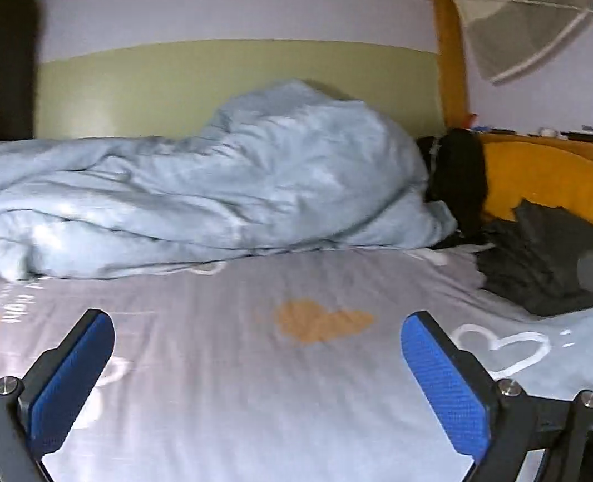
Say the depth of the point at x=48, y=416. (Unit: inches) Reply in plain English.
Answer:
The camera sees the point at x=48, y=416 at a depth of 2.3 inches.
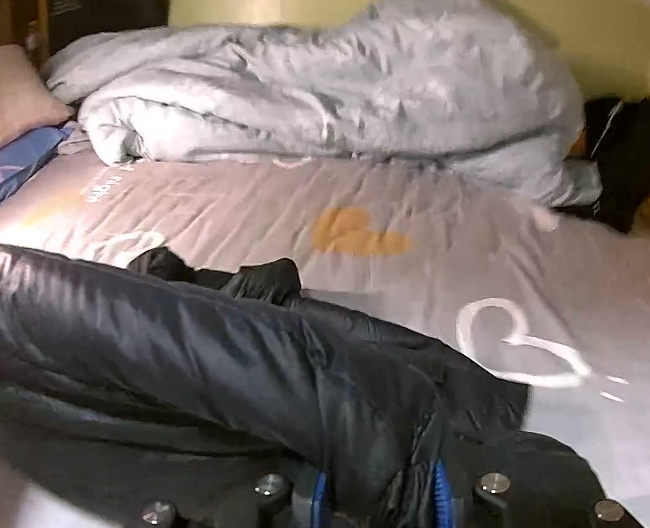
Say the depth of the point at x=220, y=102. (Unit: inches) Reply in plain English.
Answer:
The camera sees the point at x=220, y=102 at a depth of 25.6 inches.
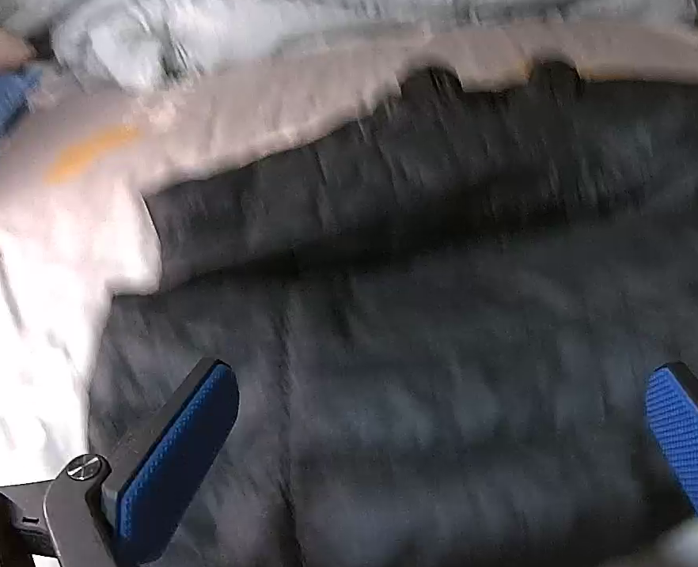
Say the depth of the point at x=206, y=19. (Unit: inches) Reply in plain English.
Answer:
The camera sees the point at x=206, y=19 at a depth of 23.8 inches.
